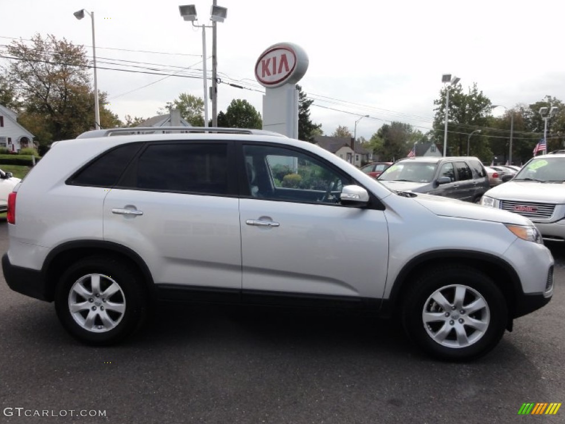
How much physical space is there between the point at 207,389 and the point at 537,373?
2.43 metres

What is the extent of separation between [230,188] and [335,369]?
1600 mm

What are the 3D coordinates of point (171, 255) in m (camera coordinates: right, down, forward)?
(-0.87, 0.34, 3.40)

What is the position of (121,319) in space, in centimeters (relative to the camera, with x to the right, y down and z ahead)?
(-130, 87, 349)

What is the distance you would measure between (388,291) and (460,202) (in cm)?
112

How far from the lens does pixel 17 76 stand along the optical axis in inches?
1672

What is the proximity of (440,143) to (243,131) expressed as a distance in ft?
265

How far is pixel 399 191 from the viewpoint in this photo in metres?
3.78

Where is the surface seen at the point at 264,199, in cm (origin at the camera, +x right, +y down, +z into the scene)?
(-14, -10, 338)

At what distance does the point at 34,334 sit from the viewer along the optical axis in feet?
12.5

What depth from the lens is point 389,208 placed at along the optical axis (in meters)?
3.31

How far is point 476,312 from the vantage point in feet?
10.8

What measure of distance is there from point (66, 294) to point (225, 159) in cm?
170

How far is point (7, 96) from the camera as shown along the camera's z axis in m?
65.7

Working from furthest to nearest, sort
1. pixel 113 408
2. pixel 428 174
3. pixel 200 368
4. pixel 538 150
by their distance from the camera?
pixel 538 150, pixel 428 174, pixel 200 368, pixel 113 408

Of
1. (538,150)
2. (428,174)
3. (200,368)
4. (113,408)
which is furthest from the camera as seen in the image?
(538,150)

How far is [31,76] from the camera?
42531mm

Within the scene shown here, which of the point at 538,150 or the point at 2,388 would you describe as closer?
the point at 2,388

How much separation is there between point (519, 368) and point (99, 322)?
10.9 ft

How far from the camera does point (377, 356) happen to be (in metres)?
3.45

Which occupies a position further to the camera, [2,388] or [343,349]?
[343,349]

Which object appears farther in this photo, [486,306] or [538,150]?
[538,150]

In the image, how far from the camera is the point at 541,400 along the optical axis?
283 centimetres
